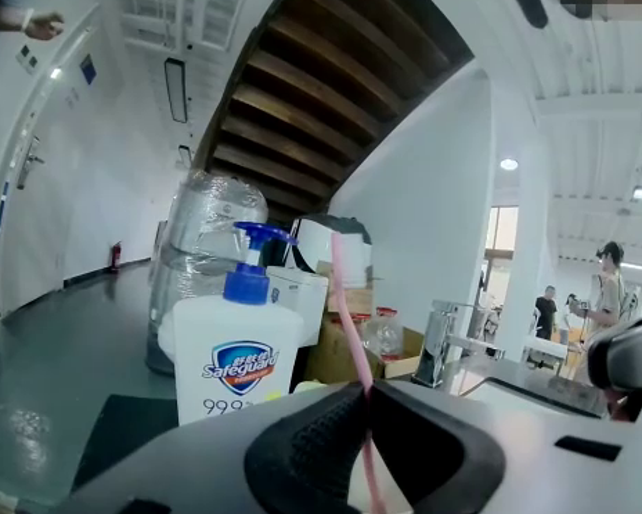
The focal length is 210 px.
Which sits further from the lens, the point at x=407, y=333 or the point at x=428, y=166?
the point at x=428, y=166
Find the distance between the point at x=323, y=114 and the camera. (in m)
approximately 1.61 metres
How far does the point at x=417, y=169 lie from the point of view of this shot? (in m)
approximately 1.39 metres
Can you tell how far the point at x=359, y=218 is from the camera? (in m)
approximately 1.82 metres
What is the distance between the camera and the point at x=298, y=190? (in m)
approximately 2.25 metres
how far away is the point at x=357, y=193 from the camera in this shot
(in m)
approximately 1.94 metres
